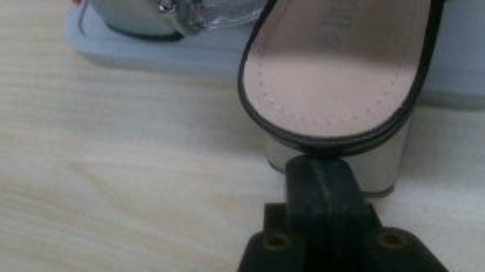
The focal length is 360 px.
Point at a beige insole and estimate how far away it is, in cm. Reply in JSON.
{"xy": [332, 63], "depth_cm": 9.7}
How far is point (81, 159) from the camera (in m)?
0.20
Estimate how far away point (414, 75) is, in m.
0.09
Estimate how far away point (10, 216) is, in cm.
19.7
